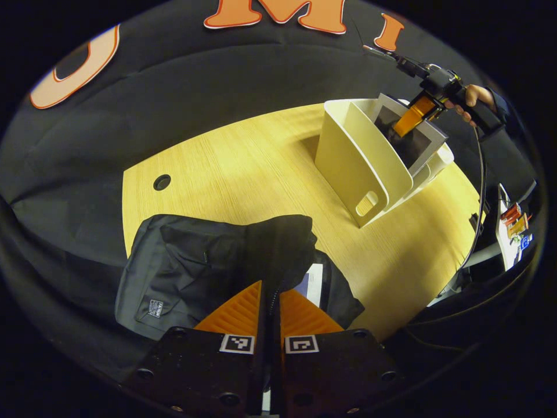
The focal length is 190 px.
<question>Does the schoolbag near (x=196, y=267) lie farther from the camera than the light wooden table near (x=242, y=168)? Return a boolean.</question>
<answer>false</answer>
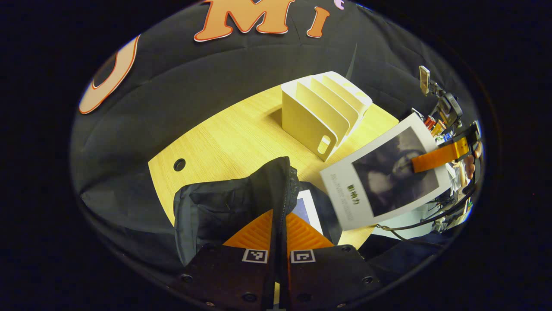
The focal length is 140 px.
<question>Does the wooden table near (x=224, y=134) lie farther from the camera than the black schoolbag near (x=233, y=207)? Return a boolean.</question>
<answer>true</answer>
